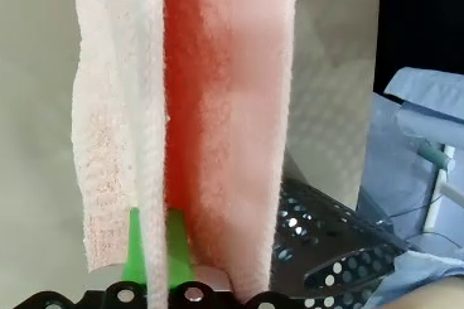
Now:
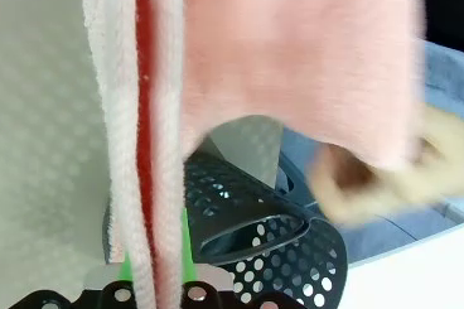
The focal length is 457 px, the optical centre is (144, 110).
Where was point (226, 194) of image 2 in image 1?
[319, 224]
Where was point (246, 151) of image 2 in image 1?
[329, 176]
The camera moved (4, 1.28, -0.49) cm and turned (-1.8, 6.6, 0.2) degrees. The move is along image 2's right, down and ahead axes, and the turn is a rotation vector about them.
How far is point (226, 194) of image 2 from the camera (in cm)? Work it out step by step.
In image 1: (319, 224)
Lens distortion: too large to triangulate
Depth ≈ 39.3 cm
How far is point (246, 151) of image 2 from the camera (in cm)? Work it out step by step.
In image 1: (329, 176)
Lens distortion: too large to triangulate
Depth ≈ 56.8 cm
